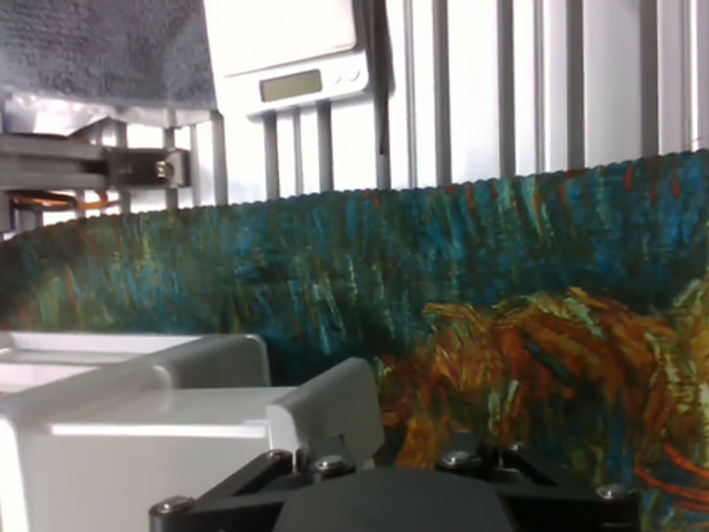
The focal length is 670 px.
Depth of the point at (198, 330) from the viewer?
48 cm
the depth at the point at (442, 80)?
40 cm
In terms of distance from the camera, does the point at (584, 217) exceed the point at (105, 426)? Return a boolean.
true
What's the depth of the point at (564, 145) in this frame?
38 cm
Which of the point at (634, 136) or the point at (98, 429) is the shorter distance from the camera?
the point at (98, 429)
